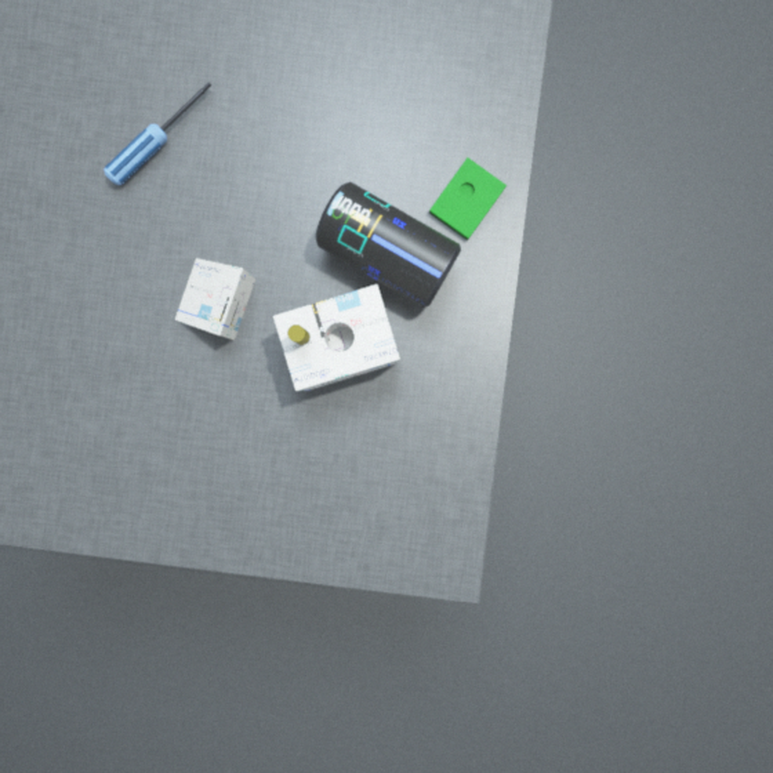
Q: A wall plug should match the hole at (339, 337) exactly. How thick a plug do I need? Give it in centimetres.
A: ~2.6 centimetres
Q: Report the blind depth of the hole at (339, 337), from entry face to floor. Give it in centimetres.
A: ~3.3 centimetres
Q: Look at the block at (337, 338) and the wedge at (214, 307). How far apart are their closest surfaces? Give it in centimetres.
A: ~4.5 centimetres
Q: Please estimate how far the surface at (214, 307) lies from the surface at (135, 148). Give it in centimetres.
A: ~17.4 centimetres
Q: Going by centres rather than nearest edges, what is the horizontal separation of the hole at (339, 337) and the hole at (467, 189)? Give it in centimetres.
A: ~19.1 centimetres
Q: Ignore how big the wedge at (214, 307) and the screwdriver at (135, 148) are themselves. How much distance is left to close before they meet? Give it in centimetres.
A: ~9.9 centimetres
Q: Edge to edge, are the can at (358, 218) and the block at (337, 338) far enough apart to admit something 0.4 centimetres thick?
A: Yep
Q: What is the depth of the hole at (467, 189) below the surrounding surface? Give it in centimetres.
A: ~0.5 centimetres
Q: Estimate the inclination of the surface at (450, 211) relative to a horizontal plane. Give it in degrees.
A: ~0°
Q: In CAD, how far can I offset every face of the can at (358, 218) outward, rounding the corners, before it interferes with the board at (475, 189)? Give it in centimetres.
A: ~2.4 centimetres
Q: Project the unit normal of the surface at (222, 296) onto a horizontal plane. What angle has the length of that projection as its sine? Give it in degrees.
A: ~36°
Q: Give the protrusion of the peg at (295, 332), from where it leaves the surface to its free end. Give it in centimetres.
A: ~3.1 centimetres
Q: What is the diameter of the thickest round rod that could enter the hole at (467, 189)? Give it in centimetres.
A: ~1.4 centimetres
